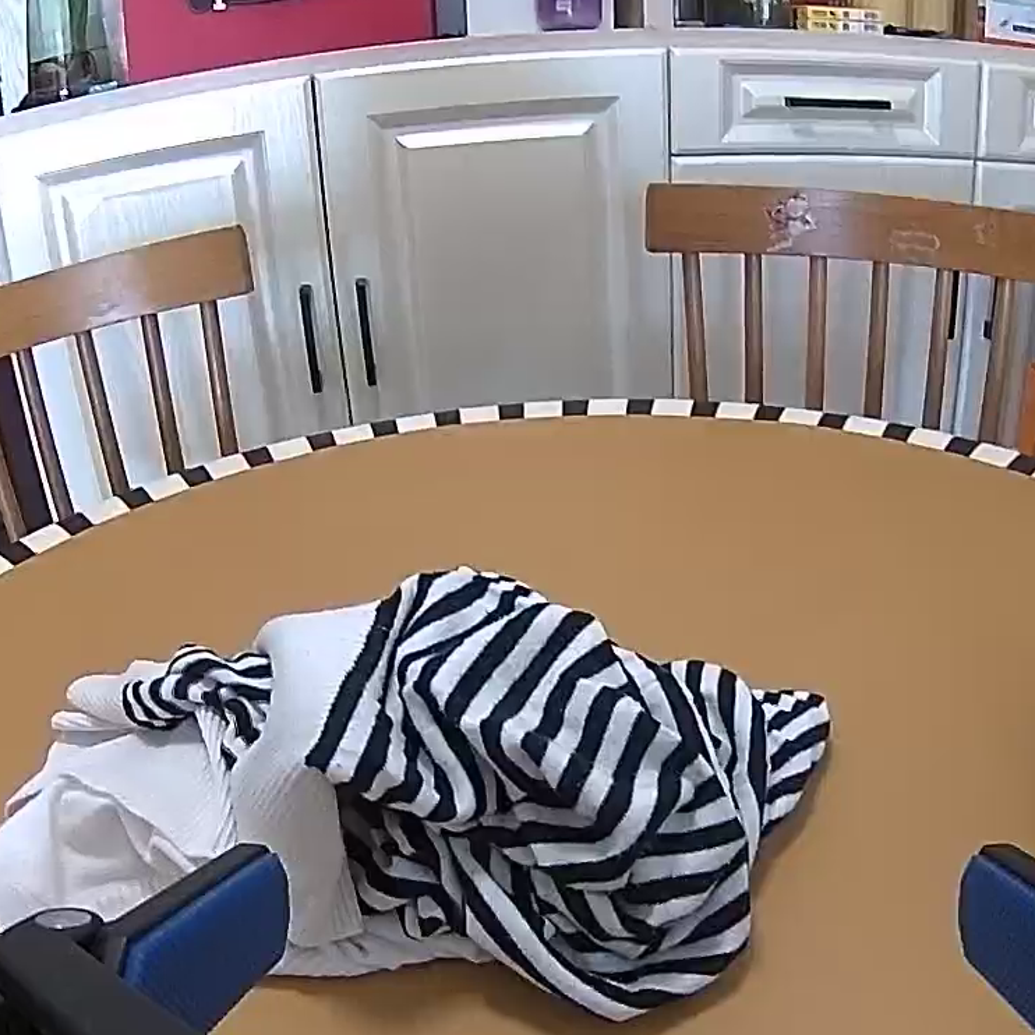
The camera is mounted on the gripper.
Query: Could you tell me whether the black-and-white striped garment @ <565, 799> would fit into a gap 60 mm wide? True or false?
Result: false
